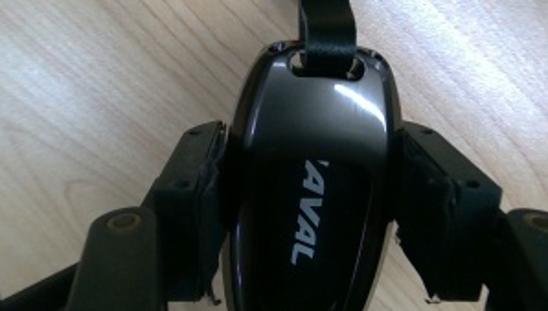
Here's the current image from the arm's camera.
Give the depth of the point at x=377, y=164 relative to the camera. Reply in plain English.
About 3.3 inches.
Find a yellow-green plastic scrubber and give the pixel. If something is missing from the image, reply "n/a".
n/a
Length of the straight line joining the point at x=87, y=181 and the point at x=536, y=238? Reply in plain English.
I'd say 5.4 inches.
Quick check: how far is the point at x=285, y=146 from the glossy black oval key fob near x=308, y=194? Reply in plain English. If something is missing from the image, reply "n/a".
Close to 0.4 inches.
